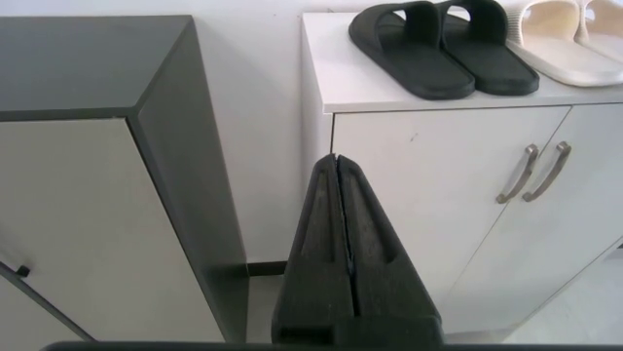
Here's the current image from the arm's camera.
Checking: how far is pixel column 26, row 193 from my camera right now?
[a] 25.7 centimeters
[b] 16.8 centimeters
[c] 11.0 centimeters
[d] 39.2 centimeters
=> d
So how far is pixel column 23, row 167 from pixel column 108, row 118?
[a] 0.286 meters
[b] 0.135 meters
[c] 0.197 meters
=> b
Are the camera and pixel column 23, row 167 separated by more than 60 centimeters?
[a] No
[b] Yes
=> a
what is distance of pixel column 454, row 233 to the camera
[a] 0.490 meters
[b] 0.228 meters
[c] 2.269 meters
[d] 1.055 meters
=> a
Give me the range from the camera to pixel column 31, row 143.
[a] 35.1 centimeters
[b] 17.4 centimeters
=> a
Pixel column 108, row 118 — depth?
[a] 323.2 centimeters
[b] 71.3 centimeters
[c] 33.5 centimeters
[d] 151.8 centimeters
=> c
